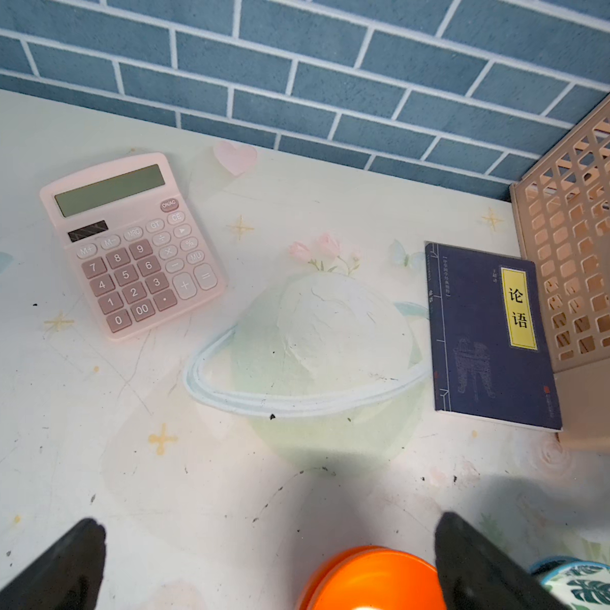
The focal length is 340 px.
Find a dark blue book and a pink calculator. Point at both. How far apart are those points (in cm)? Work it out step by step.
Dark blue book: pixel (487, 333), depth ≈ 36.8 cm
Pink calculator: pixel (134, 243), depth ≈ 31.2 cm
Difference across the image ≈ 36.7 cm
Depth difference = 36.8 - 31.2 = 5.6 cm
Total distance = sqrt(difference across the image^2 + depth difference^2) = sqrt(36.7^2 + 5.6^2) = 37.1 cm
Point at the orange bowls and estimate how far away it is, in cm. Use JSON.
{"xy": [371, 580], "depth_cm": 24.3}
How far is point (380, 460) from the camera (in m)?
0.310
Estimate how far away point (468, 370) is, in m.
0.350
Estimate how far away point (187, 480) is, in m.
0.276
